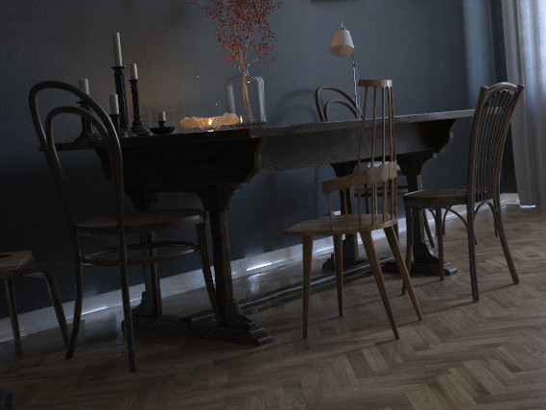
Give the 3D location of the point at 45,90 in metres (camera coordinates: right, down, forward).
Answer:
(-0.91, -0.46, 3.47)

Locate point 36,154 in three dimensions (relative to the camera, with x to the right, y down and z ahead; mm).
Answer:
(-931, -203, 3445)

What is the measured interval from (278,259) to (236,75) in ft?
3.18

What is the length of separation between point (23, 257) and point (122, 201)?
0.52m

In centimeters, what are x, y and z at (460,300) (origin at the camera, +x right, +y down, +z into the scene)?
(72, 37, 324)

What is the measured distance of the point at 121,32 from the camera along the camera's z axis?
3.73m

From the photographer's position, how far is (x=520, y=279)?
3501 millimetres

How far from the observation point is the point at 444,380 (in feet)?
7.56

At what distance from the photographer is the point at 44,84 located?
2664 millimetres

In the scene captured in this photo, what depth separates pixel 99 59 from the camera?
365 cm

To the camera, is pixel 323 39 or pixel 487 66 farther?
pixel 487 66

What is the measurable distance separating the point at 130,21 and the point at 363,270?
151 centimetres

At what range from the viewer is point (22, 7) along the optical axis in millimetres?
3392

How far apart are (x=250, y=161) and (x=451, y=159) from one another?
321 cm

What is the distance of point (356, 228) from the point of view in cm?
275

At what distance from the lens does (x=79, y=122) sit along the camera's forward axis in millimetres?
3585

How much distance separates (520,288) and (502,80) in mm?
3141

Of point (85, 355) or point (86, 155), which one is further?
point (86, 155)

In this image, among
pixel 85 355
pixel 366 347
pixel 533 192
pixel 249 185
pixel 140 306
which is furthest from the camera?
pixel 533 192

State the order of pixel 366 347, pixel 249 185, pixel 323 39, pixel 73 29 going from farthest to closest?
pixel 323 39, pixel 249 185, pixel 73 29, pixel 366 347

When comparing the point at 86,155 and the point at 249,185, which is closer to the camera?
the point at 86,155

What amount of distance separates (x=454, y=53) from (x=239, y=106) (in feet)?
7.96

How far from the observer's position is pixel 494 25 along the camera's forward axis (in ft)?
20.1
